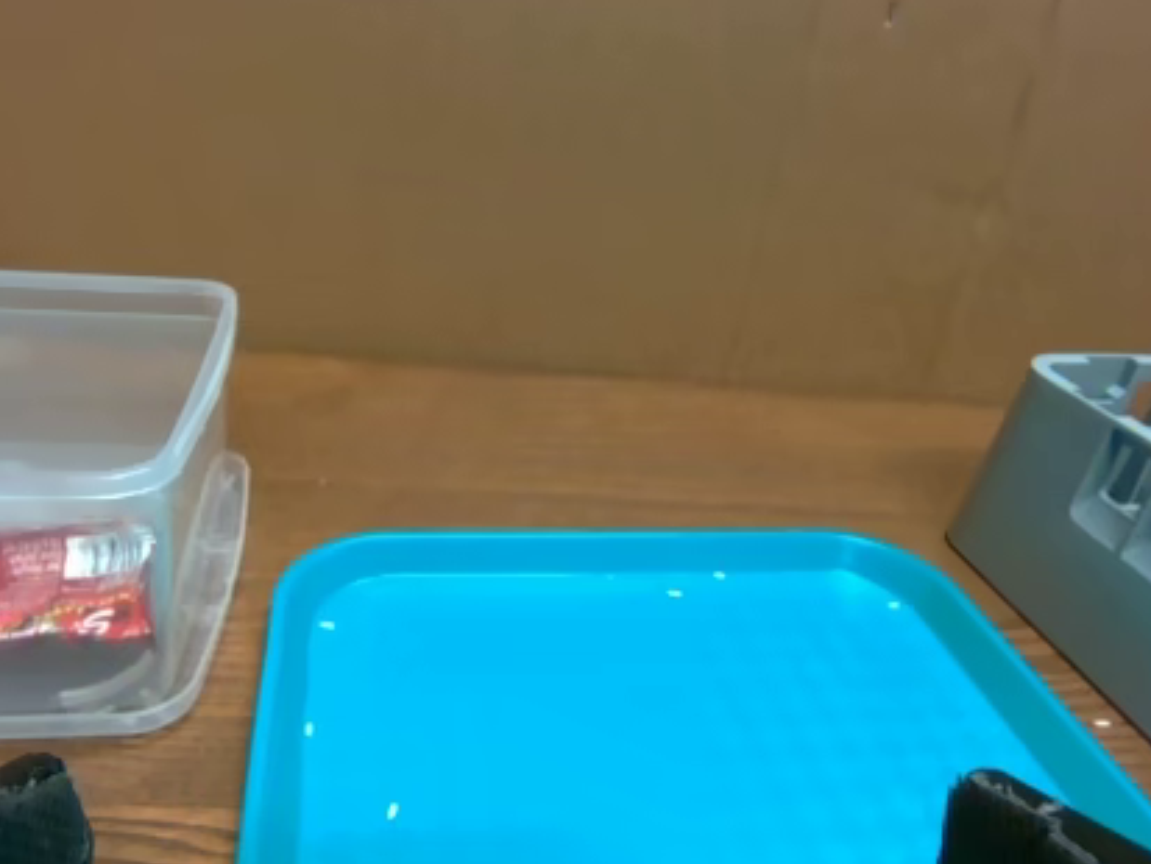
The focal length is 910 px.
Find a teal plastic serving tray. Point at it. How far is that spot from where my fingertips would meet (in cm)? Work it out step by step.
Where the fingertips would meet: pixel (506, 805), depth ≈ 9.5 cm
Teal plastic serving tray: pixel (620, 742), depth ≈ 32.8 cm
Forward = object depth - fingertip depth = 32.8 - 9.5 = 23.3 cm
Right of the fingertips ≈ 3.9 cm
Down from the fingertips ≈ 6.0 cm
Straight-line distance = √(forward² + right² + down²) = √(23.3² + 3.9² + 6.0²) = 24.4 cm
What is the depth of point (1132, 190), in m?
0.573
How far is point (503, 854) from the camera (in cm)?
28.2
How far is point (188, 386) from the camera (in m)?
0.410
